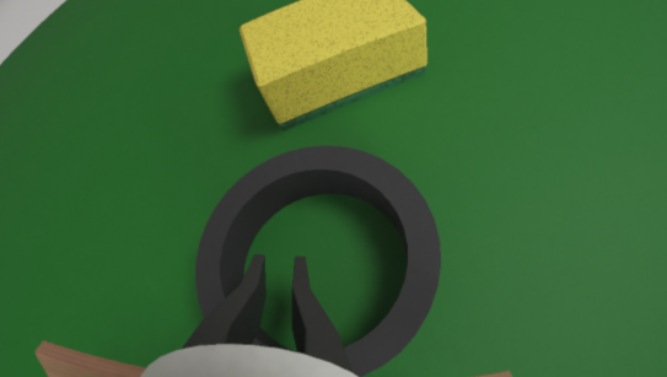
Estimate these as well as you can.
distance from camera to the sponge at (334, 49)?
159 millimetres

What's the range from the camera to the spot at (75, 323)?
163 millimetres

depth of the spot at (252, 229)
162 millimetres

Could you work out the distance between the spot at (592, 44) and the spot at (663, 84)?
60 millimetres

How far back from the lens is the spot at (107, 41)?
317 millimetres

